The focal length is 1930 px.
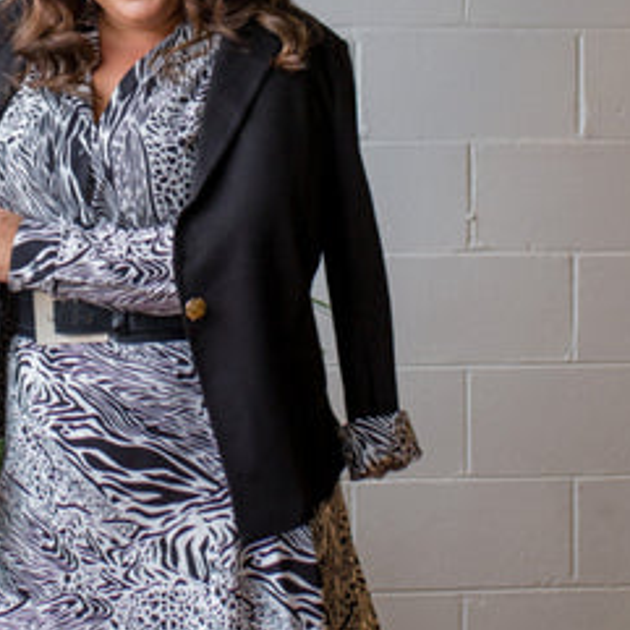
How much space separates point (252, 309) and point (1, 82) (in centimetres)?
38

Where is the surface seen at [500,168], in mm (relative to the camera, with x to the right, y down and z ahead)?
(303, -239, 3268)

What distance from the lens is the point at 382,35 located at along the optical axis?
3.22 meters

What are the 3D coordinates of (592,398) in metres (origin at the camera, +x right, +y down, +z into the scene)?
(0.46, 0.14, 3.32)

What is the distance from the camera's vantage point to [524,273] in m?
3.28

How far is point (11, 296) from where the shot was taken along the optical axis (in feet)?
6.96

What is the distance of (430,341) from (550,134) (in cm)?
39

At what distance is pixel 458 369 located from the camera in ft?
10.7

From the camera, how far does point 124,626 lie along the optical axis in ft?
6.59

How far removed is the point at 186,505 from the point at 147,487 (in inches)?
1.8

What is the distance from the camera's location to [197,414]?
200cm

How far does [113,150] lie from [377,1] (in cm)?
128

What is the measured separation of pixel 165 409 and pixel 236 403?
0.09 metres

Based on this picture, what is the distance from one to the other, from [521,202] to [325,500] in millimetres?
1306

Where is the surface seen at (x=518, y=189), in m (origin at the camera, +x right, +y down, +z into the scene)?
(0.33, -0.20, 3.27)

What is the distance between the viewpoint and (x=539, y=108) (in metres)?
3.27

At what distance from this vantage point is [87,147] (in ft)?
6.66

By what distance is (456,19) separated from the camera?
10.6 feet

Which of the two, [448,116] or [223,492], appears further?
[448,116]
